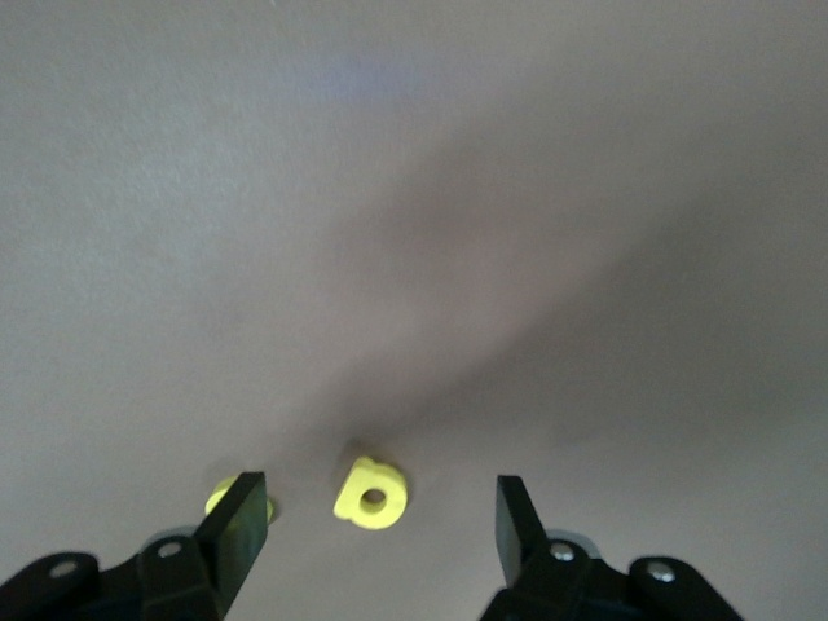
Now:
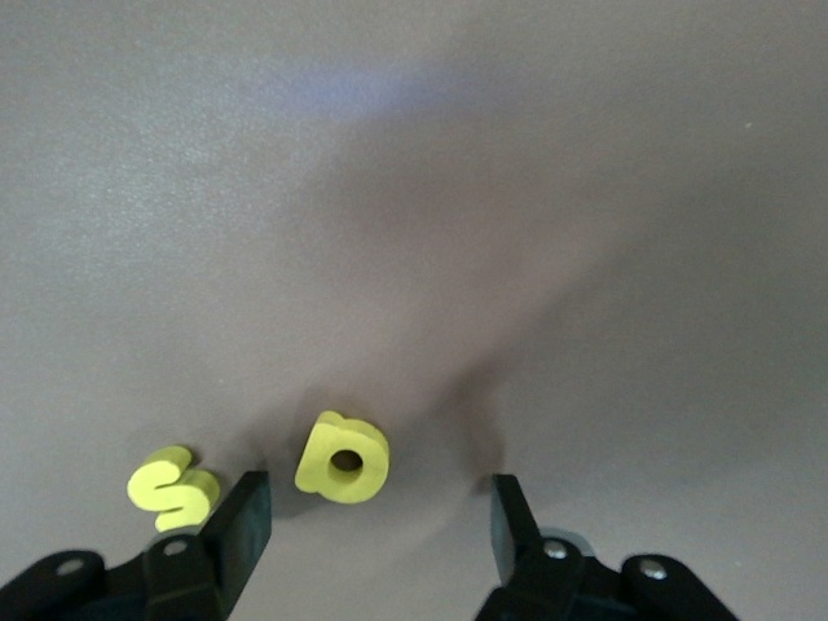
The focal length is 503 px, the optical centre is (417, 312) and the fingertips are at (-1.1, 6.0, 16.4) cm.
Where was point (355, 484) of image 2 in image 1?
[380, 513]
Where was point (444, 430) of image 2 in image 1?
[456, 460]
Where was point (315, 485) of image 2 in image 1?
[349, 514]
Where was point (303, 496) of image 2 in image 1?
[339, 522]
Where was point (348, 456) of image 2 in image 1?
[376, 493]
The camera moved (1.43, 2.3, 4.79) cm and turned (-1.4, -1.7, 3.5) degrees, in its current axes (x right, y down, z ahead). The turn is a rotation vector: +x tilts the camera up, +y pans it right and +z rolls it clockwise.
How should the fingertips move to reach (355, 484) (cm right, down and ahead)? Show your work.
Match in image 1: (380, 513)
Lens distortion: small
With the camera's turn undone = (380, 513) rotated by (1.4, 1.7, -3.5) degrees = (407, 500)
Shift in x = 407 - 355 = 52 px
Pixels from centre = 407 - 417 = -10 px
Depth = (focal length · move right - pixels from centre · move ahead) / shift = (503 · 1.43 - (-10) · 4.79) / 52 = (719.29 - (-47.9)) / 52 = 767.19 / 52 = 14.8 cm
Right of the camera = (x - centre x) · depth / focal length = (355 - 417) · 14.8 / 503 = -1.8 cm
Down from the camera = (y - centre y) · depth / focal length = (484 - 312) · 14.8 / 503 = 5.1 cm
From the fingertips = (right, down, depth) - fingertips = (-1.8, 5.1, 14.8) - (-1.1, 6.0, 16.4) = (-0.7, -0.9, -1.6) cm
Between the fingers? maybe
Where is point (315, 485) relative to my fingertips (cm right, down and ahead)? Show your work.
Match in image 1: (349, 514)
Lens distortion: small
With the camera's turn undone = (349, 514) rotated by (1.4, 1.7, -3.5) degrees = (377, 503)
Shift in x = 377 - 315 = 62 px
Pixels from centre = 377 - 417 = -40 px
Depth = (focal length · move right - pixels from centre · move ahead) / shift = (503 · 1.43 - (-40) · 4.79) / 62 = (719.29 - (-191.6)) / 62 = 910.89 / 62 = 14.7 cm
Right of the camera = (x - centre x) · depth / focal length = (315 - 417) · 14.7 / 503 = -3.0 cm
Down from the camera = (y - centre y) · depth / focal length = (485 - 312) · 14.7 / 503 = 5.1 cm
From the fingertips = (right, down, depth) - fingertips = (-3.0, 5.1, 14.7) - (-1.1, 6.0, 16.4) = (-1.9, -0.9, -1.7) cm
Between the fingers? maybe
